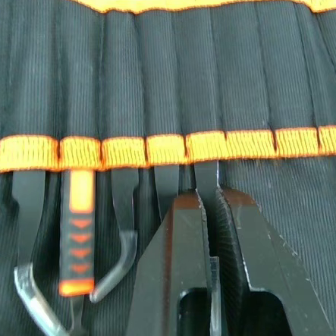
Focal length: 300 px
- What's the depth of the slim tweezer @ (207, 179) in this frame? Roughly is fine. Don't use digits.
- ten centimetres
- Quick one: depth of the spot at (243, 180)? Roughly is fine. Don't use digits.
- ten centimetres
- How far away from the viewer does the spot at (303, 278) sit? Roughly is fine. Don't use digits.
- six centimetres
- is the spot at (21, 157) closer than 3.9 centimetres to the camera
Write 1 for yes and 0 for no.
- 0
